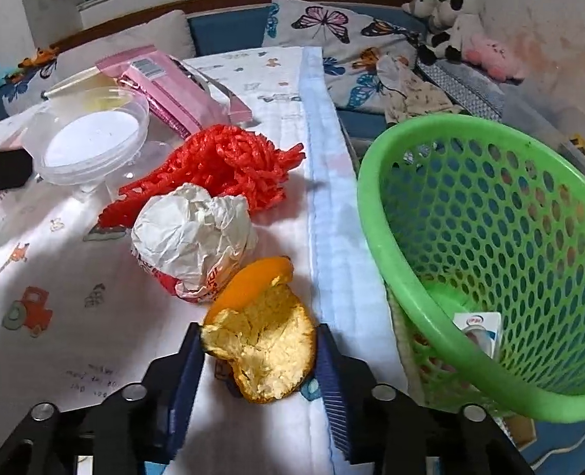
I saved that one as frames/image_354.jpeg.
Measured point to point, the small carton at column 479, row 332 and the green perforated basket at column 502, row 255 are 94 mm apart.
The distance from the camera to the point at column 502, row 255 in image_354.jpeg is 319 mm.
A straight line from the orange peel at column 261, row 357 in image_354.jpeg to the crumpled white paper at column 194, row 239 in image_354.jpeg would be 50 mm long.
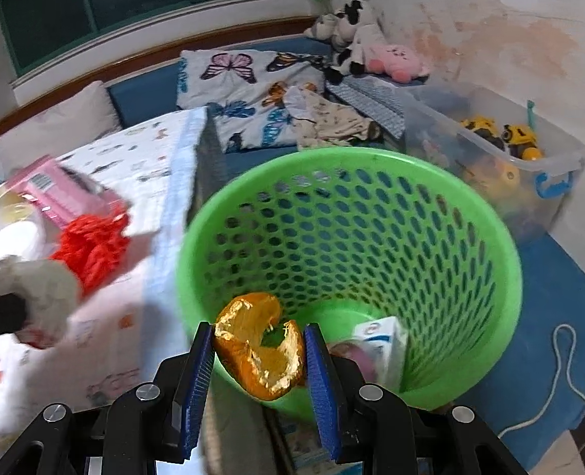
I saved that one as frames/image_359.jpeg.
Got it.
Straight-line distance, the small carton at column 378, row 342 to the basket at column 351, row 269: 105 mm.
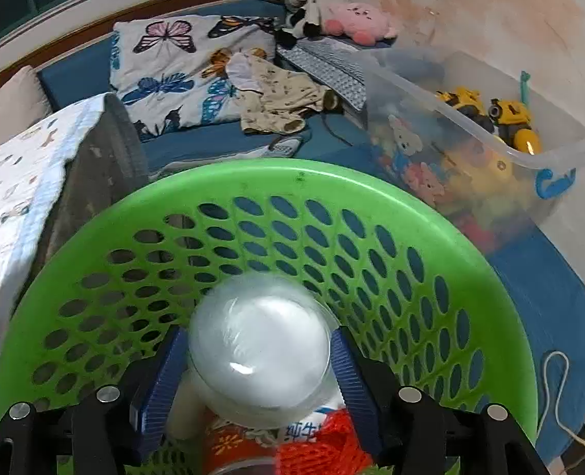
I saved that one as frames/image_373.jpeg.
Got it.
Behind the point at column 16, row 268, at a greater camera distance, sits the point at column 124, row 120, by 296 mm.
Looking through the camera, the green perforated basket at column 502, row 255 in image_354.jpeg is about 319 mm away.
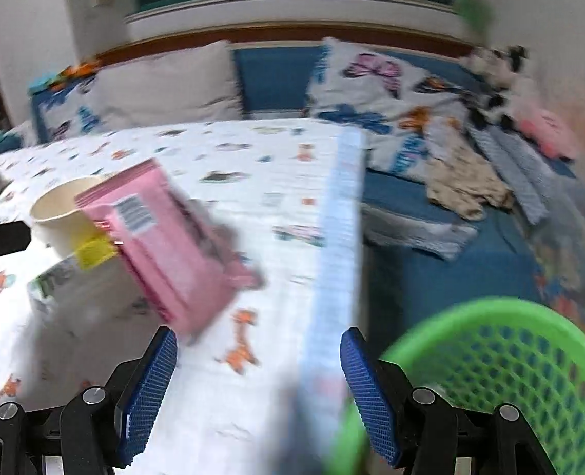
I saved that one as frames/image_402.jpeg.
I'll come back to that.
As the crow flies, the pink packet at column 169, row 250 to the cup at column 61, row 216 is 89 mm.
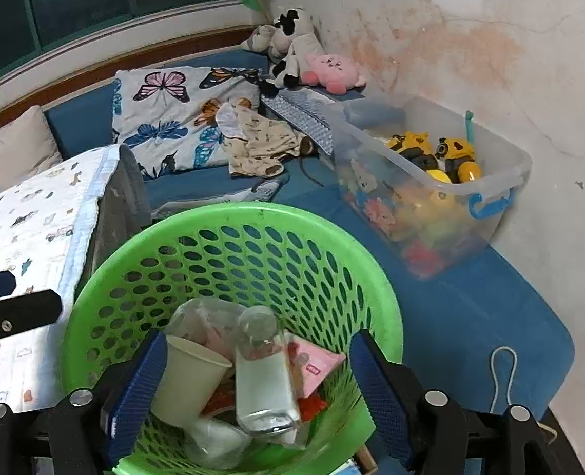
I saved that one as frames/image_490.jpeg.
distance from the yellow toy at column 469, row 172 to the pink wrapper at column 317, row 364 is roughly 514 mm
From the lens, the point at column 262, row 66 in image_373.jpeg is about 907 mm away.
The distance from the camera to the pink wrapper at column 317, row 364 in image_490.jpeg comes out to 306 mm.
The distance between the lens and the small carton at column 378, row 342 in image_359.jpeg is 359 mm.
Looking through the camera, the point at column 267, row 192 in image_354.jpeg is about 160 mm away.
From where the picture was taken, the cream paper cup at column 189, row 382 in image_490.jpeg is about 274 mm away.
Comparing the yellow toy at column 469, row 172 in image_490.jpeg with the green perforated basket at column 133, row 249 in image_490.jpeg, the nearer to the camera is the green perforated basket.
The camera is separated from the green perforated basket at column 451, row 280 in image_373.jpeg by 152 mm.
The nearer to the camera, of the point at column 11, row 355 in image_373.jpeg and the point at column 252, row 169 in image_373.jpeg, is the point at column 11, row 355 in image_373.jpeg.
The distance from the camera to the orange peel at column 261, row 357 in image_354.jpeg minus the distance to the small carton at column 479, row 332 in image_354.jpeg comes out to -199 mm.
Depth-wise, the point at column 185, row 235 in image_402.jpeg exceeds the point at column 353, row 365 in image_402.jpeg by 113 mm.
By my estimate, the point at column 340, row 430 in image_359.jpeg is 68 mm from the camera.
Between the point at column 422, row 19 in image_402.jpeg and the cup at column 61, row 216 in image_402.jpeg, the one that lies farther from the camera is the point at column 422, row 19 in image_402.jpeg.
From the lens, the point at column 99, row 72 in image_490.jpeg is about 1183 mm away.
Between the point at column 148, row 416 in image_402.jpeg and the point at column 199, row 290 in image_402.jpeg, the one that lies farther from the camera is the point at column 199, row 290 in image_402.jpeg.
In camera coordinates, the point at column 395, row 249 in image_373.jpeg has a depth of 181 mm.
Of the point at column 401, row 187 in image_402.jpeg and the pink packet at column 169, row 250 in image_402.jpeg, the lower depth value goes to the pink packet at column 169, row 250 in image_402.jpeg.
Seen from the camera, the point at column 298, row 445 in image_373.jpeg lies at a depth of 192 mm.
